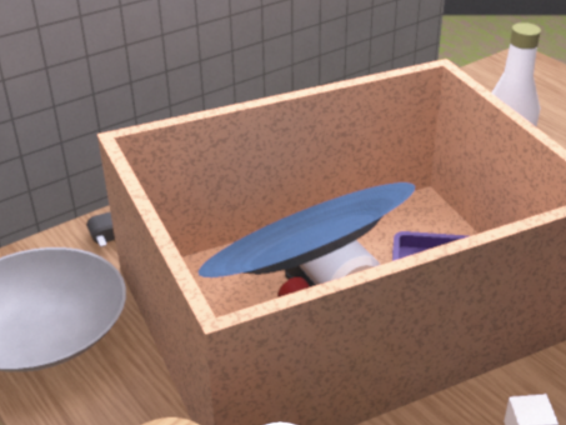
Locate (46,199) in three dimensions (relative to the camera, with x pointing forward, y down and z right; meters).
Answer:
(1.209, -0.018, -0.326)

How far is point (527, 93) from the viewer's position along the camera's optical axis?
35.77 inches

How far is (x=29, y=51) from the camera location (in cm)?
108.8

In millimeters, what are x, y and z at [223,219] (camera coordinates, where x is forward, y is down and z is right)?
(940, 8, -65)

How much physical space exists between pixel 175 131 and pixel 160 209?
91 millimetres

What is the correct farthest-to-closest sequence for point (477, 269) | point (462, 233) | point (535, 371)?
point (462, 233), point (535, 371), point (477, 269)

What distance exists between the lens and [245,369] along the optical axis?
2.138 feet

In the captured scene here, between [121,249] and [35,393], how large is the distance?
0.166 meters

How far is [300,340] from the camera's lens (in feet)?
2.167

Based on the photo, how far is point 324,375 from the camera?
69.7 cm

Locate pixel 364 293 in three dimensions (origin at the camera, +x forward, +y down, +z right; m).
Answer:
(0.661, 0.063, 0.064)

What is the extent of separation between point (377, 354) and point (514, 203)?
0.900ft

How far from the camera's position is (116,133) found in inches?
32.89

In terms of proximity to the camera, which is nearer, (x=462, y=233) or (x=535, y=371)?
(x=535, y=371)

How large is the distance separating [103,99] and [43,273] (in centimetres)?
35.6

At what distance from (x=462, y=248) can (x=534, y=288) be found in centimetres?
11.6

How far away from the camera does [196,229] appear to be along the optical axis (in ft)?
3.059

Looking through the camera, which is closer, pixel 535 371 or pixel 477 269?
pixel 477 269

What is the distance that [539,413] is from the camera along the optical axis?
2.352 ft

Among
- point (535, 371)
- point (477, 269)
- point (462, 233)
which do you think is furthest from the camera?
point (462, 233)

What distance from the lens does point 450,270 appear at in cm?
69.2

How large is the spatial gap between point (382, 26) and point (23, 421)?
0.933 metres
